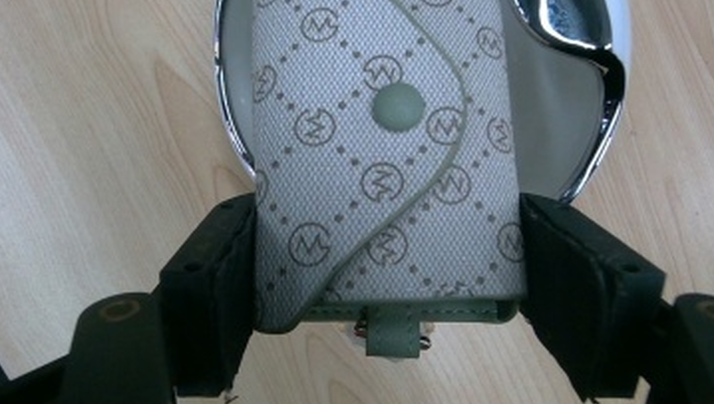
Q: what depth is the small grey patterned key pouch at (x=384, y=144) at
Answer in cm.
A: 8.4 cm
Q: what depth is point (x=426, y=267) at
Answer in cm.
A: 8.4 cm
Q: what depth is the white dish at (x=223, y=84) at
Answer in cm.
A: 14.4 cm
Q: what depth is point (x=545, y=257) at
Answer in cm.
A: 8.3 cm
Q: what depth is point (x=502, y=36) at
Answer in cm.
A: 9.2 cm
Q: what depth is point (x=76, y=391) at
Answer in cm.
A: 5.1 cm
